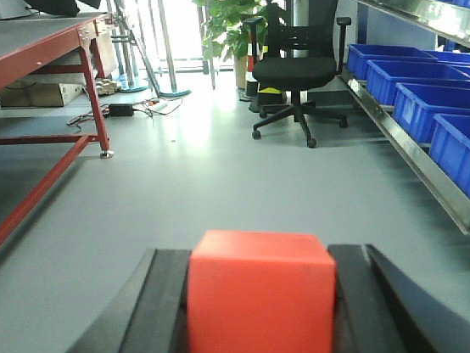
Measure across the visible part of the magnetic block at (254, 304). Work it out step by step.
Physical span ~ 3.1 cm
Edge pixels: (187, 304), (333, 304)
Span in pixels = 333 - 187 = 146 px
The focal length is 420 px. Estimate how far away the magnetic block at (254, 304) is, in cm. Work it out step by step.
Depth = focal length * physical span / span in pixels = 420 * 3.1 / 146 = 8.9 cm
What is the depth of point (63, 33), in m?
2.076
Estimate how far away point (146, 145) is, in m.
2.714
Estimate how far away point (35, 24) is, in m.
2.365
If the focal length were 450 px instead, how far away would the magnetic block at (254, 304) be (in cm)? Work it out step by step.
Depth = focal length * physical span / span in pixels = 450 * 3.1 / 146 = 9.6 cm
